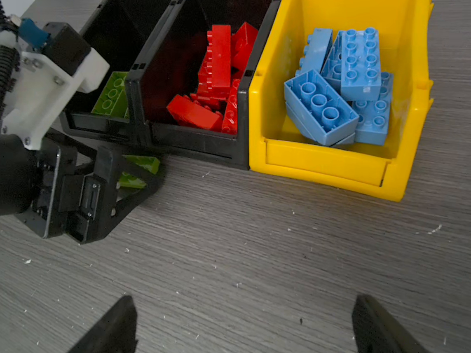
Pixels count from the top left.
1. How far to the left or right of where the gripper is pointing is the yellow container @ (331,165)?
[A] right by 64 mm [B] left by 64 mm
A
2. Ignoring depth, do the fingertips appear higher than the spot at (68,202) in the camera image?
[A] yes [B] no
B
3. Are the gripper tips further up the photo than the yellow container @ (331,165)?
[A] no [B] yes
A
